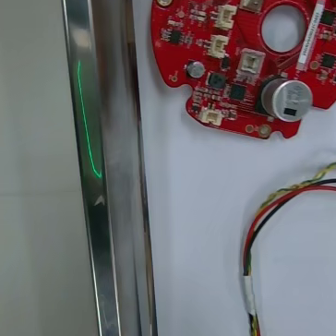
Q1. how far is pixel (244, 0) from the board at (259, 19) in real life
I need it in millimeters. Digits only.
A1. 10

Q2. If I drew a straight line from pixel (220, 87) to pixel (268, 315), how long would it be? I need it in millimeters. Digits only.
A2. 122

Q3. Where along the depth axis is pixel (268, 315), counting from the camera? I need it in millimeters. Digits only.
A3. 192

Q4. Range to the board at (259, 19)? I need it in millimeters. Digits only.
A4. 148

